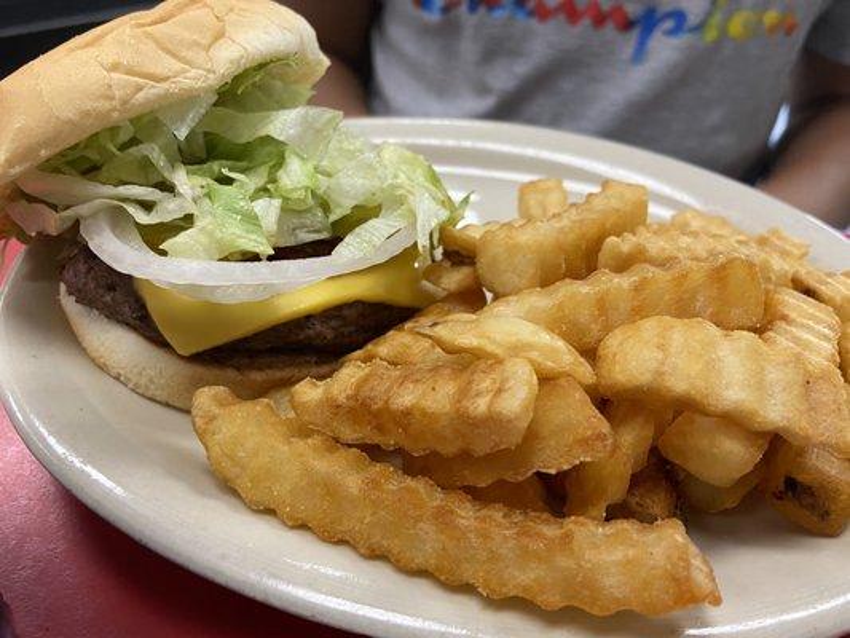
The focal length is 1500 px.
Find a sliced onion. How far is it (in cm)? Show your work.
Location: (220, 273)
Opposite edges: (90, 248), (405, 248)
Apparent size = 405 - 90 = 315 px
Physical size: about 8.5 cm
Distance = focal length * physical size / apparent size = 1500 * 8.5 / 315 = 40.5 cm
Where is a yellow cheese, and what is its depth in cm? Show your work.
Location: (276, 310)
Opposite edges: (155, 322), (420, 281)
Apparent size = sqrt((420 - 155)^2 + (322 - 281)^2) = 268 px
Physical size: about 7.2 cm
Distance = focal length * physical size / apparent size = 1500 * 7.2 / 268 = 40.3 cm
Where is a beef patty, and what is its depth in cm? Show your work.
Location: (249, 348)
Opposite edges: (67, 291), (405, 319)
Apparent size = sqrt((405 - 67)^2 + (319 - 291)^2) = 339 px
Physical size: about 9.5 cm
Distance = focal length * physical size / apparent size = 1500 * 9.5 / 339 = 42.0 cm
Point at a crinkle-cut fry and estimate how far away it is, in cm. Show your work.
Location: (458, 527)
Opposite edges: (209, 455), (716, 603)
Apparent size = sqrt((716 - 209)^2 + (603 - 455)^2) = 528 px
Physical size: about 11.8 cm
Distance = focal length * physical size / apparent size = 1500 * 11.8 / 528 = 33.5 cm
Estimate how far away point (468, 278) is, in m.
0.406
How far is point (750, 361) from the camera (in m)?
0.341
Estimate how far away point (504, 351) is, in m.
0.342
